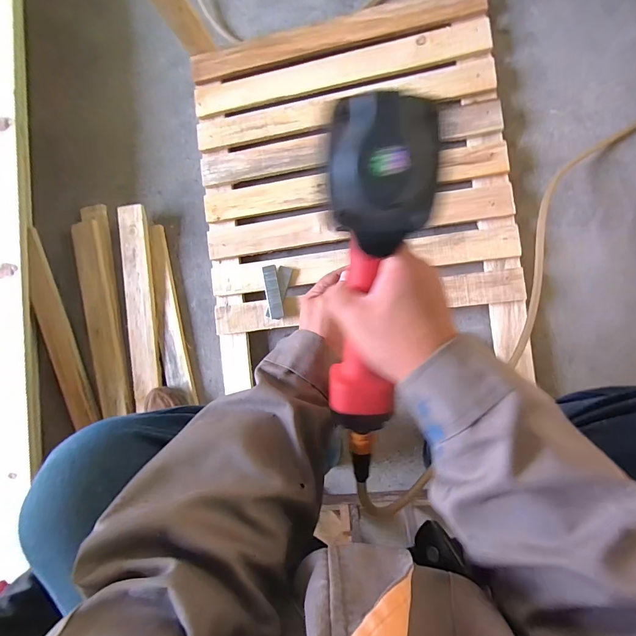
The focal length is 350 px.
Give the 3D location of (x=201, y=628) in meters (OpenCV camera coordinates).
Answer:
(-0.070, 0.186, 0.208)

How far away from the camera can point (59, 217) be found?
3.150 feet

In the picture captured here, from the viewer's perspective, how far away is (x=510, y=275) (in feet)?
2.10

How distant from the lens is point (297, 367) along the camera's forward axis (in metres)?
0.37

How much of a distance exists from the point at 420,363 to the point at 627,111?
2.480 ft

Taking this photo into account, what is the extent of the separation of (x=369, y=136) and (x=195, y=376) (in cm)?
70.2

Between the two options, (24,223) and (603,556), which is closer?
(603,556)

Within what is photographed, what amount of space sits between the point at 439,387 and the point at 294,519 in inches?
7.48

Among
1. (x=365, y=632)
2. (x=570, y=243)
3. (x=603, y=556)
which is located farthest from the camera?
(x=570, y=243)

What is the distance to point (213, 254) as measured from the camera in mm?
749

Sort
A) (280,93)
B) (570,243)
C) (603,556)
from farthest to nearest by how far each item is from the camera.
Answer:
(280,93)
(570,243)
(603,556)

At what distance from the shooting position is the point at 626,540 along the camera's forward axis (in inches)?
7.80

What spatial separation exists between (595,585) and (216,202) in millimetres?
795

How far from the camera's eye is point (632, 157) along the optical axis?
2.113 ft

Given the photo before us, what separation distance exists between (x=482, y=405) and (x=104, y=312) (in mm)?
847

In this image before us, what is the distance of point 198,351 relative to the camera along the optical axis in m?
0.79

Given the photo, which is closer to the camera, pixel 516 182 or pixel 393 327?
pixel 393 327

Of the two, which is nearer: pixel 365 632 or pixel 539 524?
pixel 365 632

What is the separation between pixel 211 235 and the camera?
0.75 meters

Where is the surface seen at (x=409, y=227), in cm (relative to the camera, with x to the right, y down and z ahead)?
(5.8, -5.7, 22.1)

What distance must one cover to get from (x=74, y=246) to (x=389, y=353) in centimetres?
89.8

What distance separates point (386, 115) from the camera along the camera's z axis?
0.20m

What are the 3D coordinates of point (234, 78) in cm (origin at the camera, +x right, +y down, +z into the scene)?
(-18.5, -53.1, 77.1)
